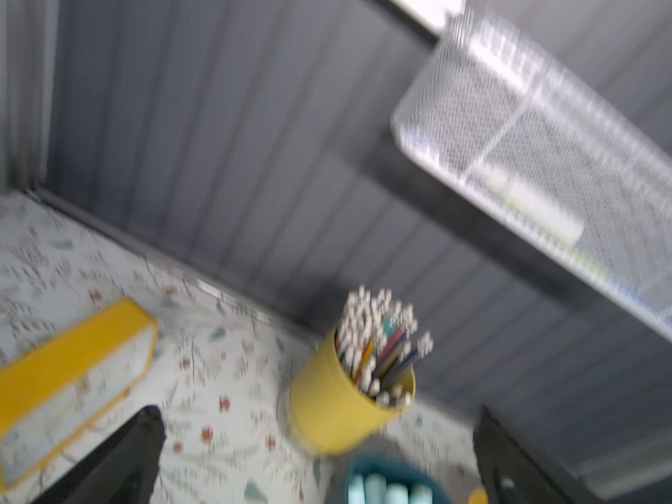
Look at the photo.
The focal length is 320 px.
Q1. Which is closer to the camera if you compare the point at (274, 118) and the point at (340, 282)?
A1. the point at (274, 118)

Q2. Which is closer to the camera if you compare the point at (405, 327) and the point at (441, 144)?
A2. the point at (441, 144)

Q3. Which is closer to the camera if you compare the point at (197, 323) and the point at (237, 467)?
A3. the point at (237, 467)

